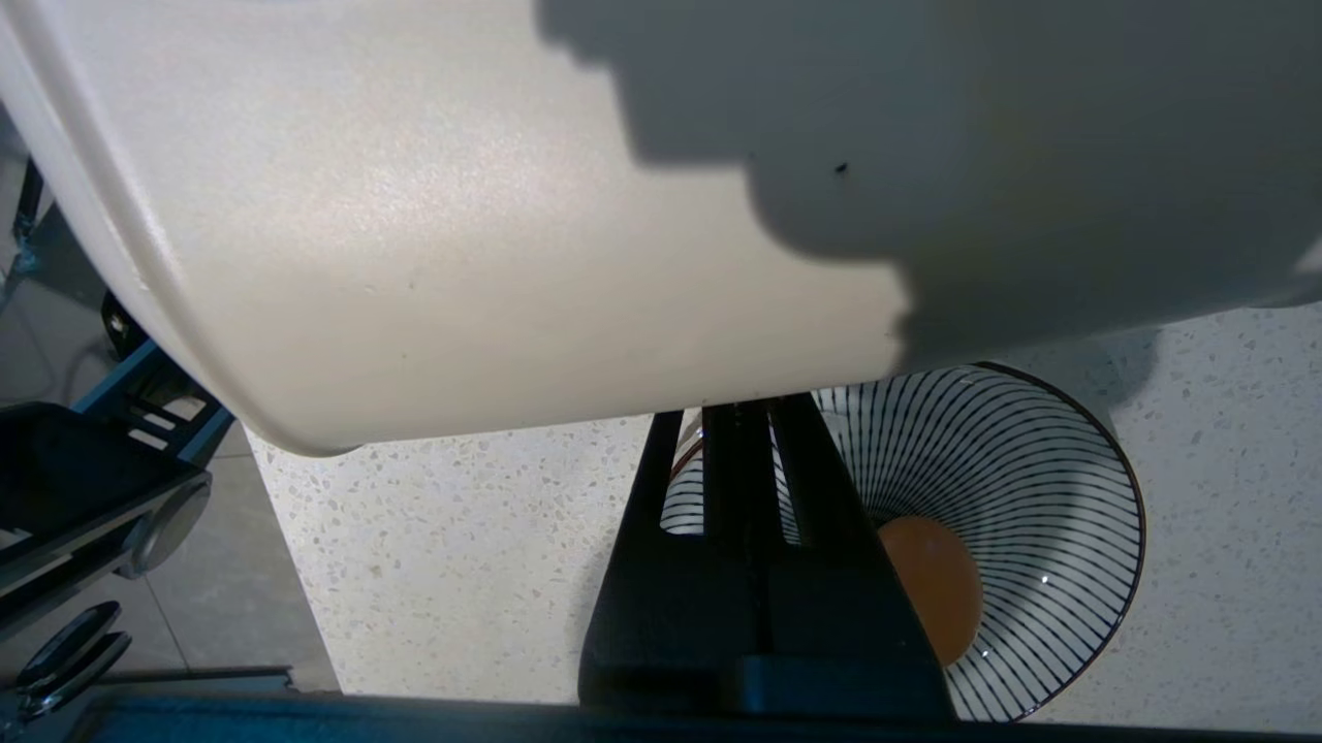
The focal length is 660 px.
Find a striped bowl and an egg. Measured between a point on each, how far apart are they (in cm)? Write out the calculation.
Striped bowl: at (975, 452), depth ≈ 24.1 cm
Egg: at (930, 555), depth ≈ 23.1 cm
Offset across the image ≈ 4.1 cm
Depth offset = 24.1 - 23.1 = 1.0 cm
Straight-line distance = √(offset across the image² + depth offset²) = √(4.1² + 1.0²) = 4.2 cm
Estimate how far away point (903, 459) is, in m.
0.241
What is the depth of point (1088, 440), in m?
0.224
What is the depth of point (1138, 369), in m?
0.241
